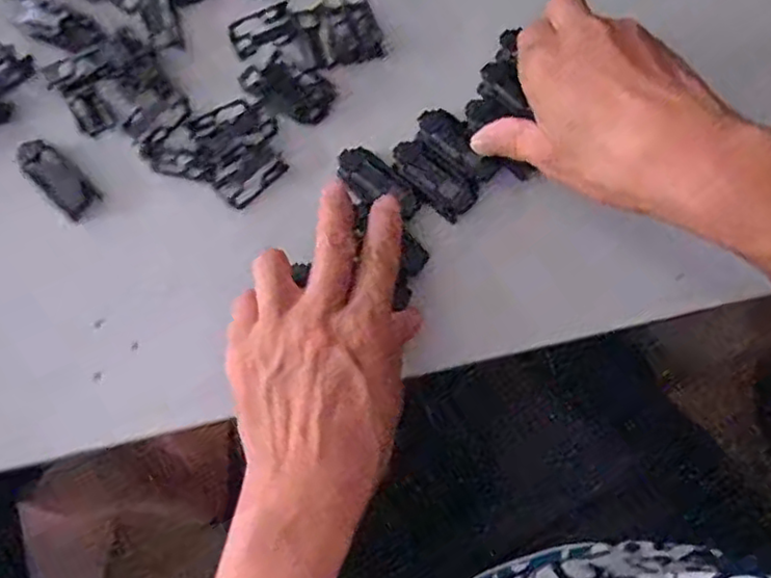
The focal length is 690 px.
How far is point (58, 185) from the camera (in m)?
0.38
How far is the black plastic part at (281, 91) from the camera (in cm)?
38.0
